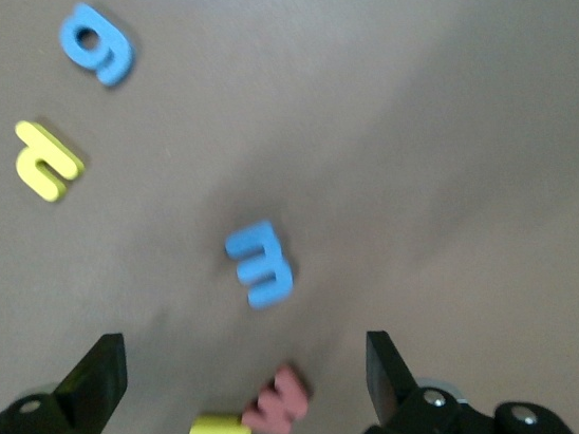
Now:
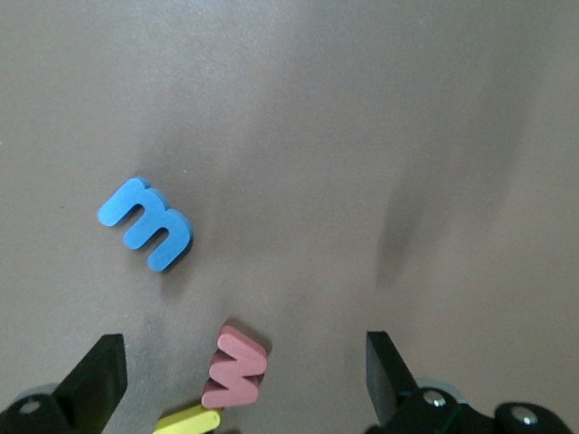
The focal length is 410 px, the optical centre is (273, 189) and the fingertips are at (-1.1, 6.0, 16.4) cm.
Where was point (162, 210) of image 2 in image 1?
[278, 257]
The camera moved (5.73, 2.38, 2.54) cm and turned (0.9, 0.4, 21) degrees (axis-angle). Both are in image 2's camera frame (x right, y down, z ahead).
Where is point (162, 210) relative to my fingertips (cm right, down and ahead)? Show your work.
Same point in image 1: (278, 257)
Lens distortion: small
With the camera's turn undone = (278, 257) rotated by (-0.9, -0.4, -21) degrees = (300, 258)
Disparity in x = 300 − 162 = 138 px
Pixels from centre = 300 − 273 = 27 px
Depth = (focal length × move right − pixels from centre × move ahead) / disparity = (410 × 5.73 − 27 × 2.54) / 138 = (2349.3 − 68.58) / 138 = 2280.72 / 138 = 16.5 cm
Right of the camera = (x − centre x) × depth / focal length = (162 − 273) × 16.5 / 410 = -4.5 cm
Down from the camera = (y − centre y) × depth / focal length = (210 − 189) × 16.5 / 410 = 0.8 cm
Offset = (right, down, depth) − fingertips = (-4.5, 0.8, 16.5) − (-1.1, 6.0, 16.4) = (-3.4, -5.2, 0.1) cm
Between the fingers? no
